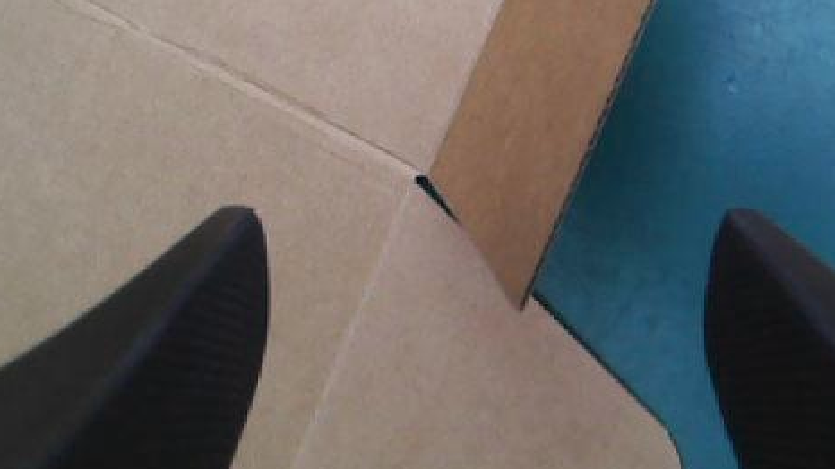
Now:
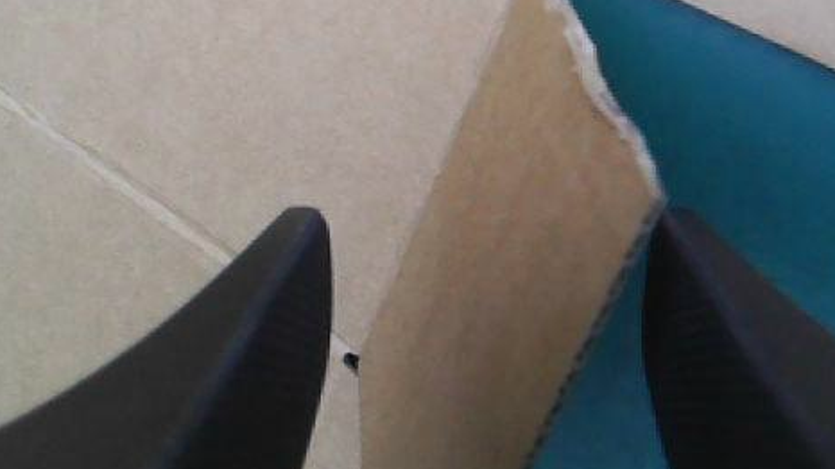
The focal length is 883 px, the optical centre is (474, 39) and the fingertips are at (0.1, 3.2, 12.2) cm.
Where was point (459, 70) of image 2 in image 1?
out of view
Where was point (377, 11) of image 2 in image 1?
out of view
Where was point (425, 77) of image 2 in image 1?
out of view
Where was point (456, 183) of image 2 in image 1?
[509, 24]
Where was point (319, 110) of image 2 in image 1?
out of view
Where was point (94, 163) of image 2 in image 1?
[193, 60]
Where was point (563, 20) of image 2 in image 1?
out of view
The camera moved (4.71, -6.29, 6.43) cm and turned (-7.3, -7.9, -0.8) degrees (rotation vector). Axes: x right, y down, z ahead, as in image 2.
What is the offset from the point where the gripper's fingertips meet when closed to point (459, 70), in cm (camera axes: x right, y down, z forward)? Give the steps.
In image 1: out of view, so can't triangulate
Estimated depth ≈ 18.3 cm
Right of the camera = (x - centre x) × depth / focal length = (459 - 474) × 18.3 / 883 = -0.3 cm
Down from the camera = (y - centre y) × depth / focal length = (70 - 39) × 18.3 / 883 = 0.6 cm
Offset = (right, down, depth) - fingertips = (-0.3, 0.6, 18.3) - (0.1, 3.2, 12.2) = (-0.4, -2.6, 6.1) cm
Would the fingertips close on that exact spot? no
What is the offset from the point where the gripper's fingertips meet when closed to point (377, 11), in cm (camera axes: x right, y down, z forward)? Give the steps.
In image 1: out of view, so can't triangulate
Estimated depth ≈ 19.1 cm
Right of the camera = (x - centre x) × depth / focal length = (377 - 474) × 19.1 / 883 = -2.1 cm
Down from the camera = (y - centre y) × depth / focal length = (11 - 39) × 19.1 / 883 = -0.6 cm
Offset = (right, down, depth) - fingertips = (-2.1, -0.6, 19.1) - (0.1, 3.2, 12.2) = (-2.2, -3.8, 6.9) cm
Would the fingertips close on that exact spot? no
